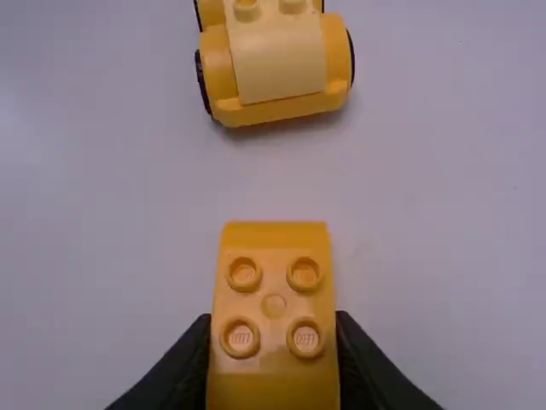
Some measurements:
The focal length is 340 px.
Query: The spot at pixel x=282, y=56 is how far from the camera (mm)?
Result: approximately 116 millimeters
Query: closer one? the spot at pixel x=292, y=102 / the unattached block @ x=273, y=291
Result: the unattached block @ x=273, y=291
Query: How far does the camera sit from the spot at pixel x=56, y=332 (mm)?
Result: approximately 109 millimeters
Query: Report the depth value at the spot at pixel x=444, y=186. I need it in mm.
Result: approximately 127 millimeters
